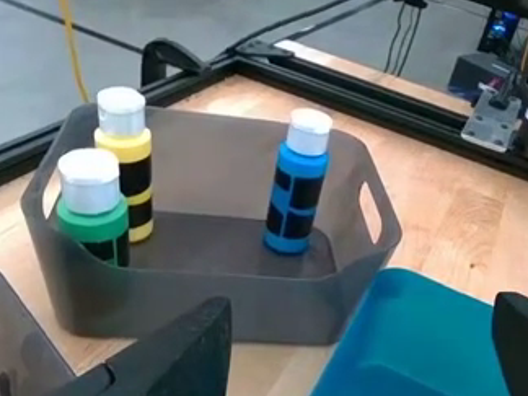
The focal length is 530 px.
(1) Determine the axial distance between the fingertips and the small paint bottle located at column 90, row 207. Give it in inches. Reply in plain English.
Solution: For the fingertips to be even with the small paint bottle located at column 90, row 207, the arm must advance 5.6 inches.
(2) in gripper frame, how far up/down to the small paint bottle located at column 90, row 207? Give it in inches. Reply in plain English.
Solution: The gripper's vertical error to the small paint bottle located at column 90, row 207, expressed in its own frame, is 1.0 inches down.
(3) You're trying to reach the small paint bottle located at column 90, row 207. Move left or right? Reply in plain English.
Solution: In this image, the small paint bottle located at column 90, row 207 sits on the gripper's left.
